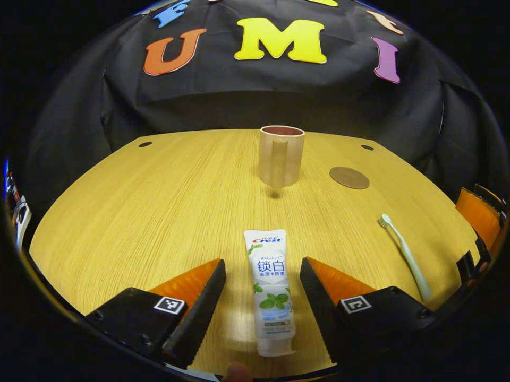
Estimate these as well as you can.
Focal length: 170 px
**Looking at the picture, what's the actual width of the cup seen at (281, 138)? No need to be exact.**
0.07 m wide.

**Please report the distance between the lens and the cup seen at (281, 138). No need to be exact.**
About 0.23 m.

